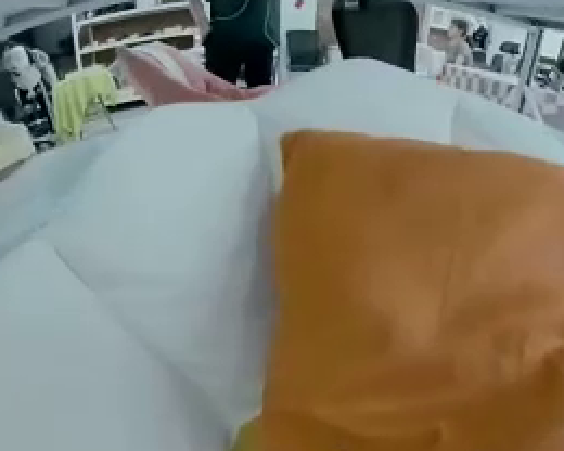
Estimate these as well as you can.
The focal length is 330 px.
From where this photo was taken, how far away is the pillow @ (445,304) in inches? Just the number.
8.1
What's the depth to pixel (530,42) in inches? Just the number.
38.3
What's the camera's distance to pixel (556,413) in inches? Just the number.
5.6
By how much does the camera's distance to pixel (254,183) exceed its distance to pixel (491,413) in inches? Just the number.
7.4
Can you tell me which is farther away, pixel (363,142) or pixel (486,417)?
pixel (363,142)
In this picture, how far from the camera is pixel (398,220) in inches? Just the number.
9.7
